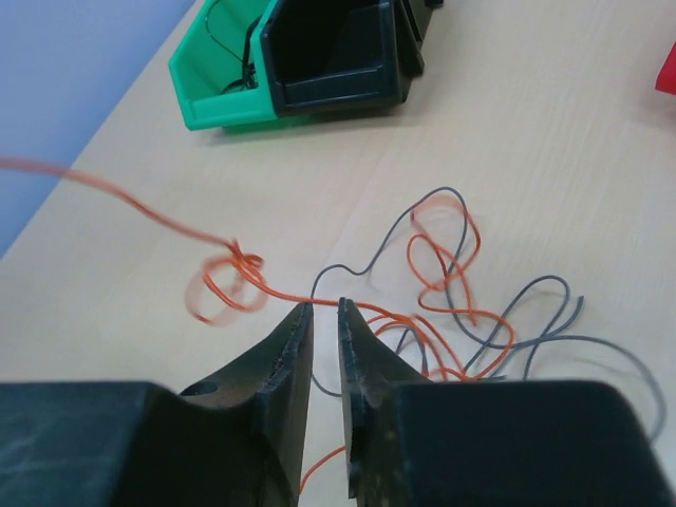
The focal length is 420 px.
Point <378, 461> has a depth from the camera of 0.045m.
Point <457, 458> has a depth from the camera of 0.030m.
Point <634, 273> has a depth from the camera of 0.210m.
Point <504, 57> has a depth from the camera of 0.319m.
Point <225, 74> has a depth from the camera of 0.460m.
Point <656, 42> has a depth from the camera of 0.266m.
